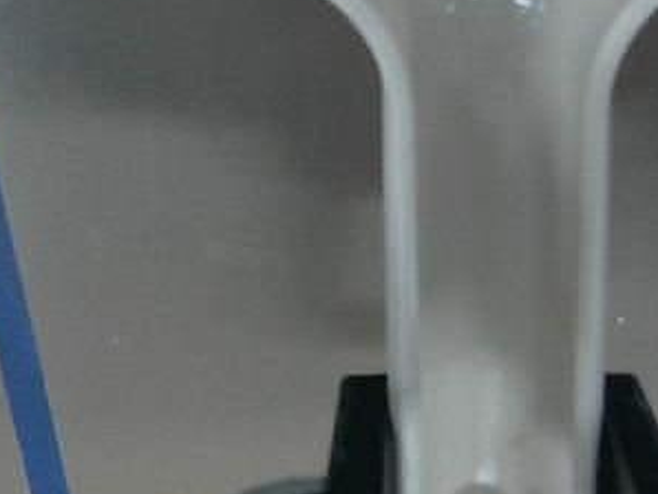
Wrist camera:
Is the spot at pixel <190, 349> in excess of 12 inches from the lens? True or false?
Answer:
false
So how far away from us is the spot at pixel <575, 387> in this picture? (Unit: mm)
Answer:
154 millimetres
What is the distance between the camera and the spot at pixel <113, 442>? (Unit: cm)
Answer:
26.0 centimetres
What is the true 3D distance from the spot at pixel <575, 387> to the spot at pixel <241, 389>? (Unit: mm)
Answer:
111 millimetres
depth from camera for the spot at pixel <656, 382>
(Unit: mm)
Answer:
236 millimetres
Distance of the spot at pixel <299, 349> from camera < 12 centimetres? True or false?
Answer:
false
